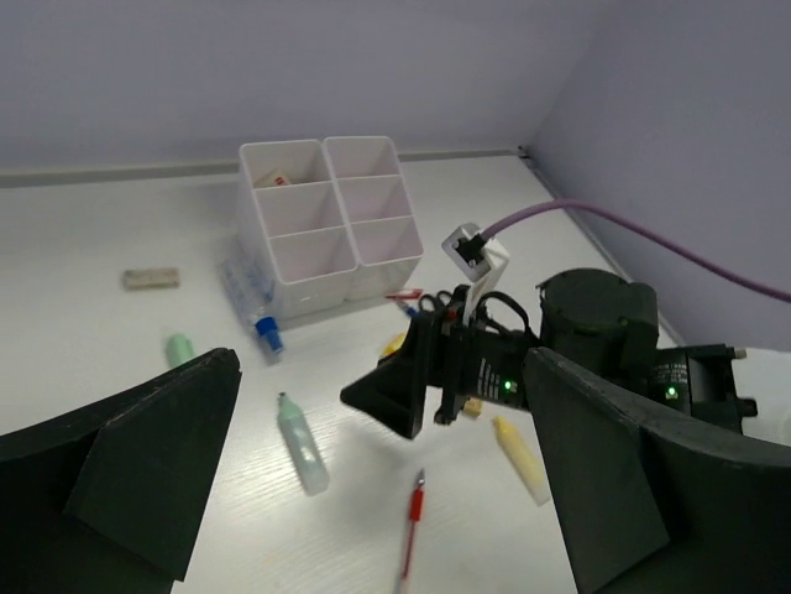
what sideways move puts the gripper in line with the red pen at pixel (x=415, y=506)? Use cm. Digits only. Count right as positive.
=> 2.2
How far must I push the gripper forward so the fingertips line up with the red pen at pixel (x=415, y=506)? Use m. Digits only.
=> 0.061
